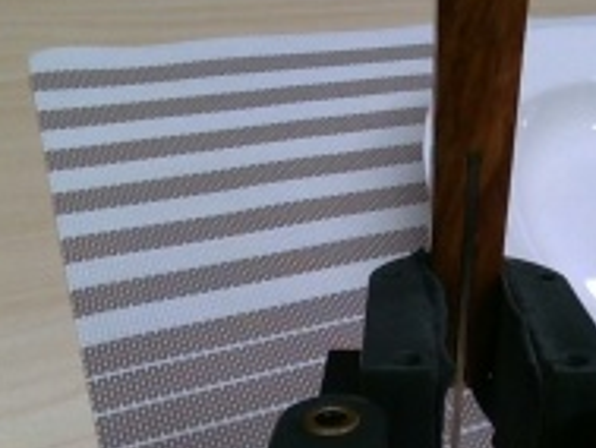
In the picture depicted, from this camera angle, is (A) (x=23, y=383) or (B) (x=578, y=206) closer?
(A) (x=23, y=383)

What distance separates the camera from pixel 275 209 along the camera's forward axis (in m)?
0.27

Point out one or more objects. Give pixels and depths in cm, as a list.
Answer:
- knife (487, 80): 8.4 cm

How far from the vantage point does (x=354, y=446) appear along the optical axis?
0.214 feet

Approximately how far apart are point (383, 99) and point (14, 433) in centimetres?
20.3

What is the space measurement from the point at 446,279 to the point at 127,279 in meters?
0.17

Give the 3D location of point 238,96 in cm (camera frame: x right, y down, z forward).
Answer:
(-2.5, -5.5, 31.3)

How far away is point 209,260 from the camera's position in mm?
255

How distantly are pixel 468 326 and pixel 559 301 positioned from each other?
14 mm

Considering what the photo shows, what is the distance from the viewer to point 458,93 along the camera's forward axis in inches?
3.37

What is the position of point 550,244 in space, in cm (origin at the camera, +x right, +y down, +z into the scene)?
(10.0, 0.8, 26.0)

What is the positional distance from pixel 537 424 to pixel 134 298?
0.19m

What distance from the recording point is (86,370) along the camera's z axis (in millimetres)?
224

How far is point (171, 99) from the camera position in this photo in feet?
1.01

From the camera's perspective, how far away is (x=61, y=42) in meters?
0.33

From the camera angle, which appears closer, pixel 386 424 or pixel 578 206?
pixel 386 424

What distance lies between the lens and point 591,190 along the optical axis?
28.1cm

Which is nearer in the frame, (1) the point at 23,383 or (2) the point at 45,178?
(1) the point at 23,383
